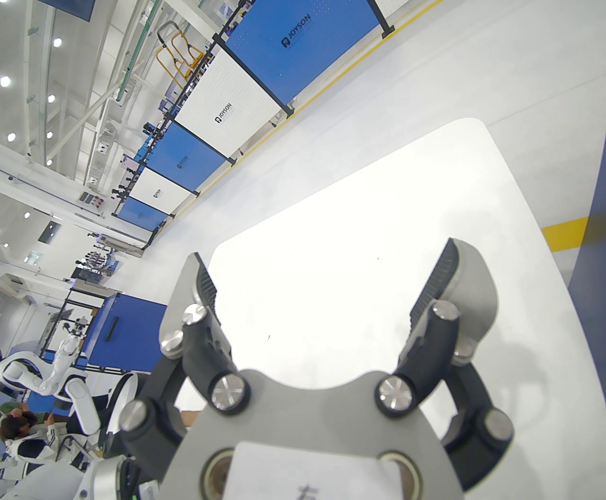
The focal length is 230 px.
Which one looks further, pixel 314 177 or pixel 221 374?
pixel 314 177

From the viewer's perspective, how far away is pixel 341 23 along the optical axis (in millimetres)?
2300

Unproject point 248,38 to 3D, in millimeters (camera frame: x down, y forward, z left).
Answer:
(-2252, 2473, 711)

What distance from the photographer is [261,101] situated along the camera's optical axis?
3.097 m

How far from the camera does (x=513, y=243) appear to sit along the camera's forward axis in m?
0.297

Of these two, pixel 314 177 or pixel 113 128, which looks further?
pixel 113 128

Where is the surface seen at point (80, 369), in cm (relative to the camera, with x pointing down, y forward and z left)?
(126.6, 197.2, 223.7)

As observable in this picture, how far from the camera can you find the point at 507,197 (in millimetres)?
327

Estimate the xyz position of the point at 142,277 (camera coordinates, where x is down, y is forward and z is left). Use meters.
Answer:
(0.896, 4.964, 3.817)

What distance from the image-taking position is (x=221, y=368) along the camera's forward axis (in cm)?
6.5

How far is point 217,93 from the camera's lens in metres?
2.990

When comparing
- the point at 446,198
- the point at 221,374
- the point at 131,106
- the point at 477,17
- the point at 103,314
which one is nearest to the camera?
the point at 221,374

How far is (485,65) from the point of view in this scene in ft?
4.292

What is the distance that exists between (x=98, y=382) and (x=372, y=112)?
3867mm

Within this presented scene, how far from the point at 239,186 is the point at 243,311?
117.13 inches

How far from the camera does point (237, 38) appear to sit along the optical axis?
97.31 inches

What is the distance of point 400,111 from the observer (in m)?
1.640

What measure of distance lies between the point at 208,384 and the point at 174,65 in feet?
15.240

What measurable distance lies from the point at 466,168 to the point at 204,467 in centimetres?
48.4

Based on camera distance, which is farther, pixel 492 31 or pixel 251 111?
pixel 251 111

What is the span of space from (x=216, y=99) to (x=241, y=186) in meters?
1.222

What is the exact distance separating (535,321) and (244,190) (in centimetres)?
316.9

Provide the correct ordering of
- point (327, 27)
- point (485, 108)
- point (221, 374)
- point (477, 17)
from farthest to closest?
point (327, 27)
point (477, 17)
point (485, 108)
point (221, 374)
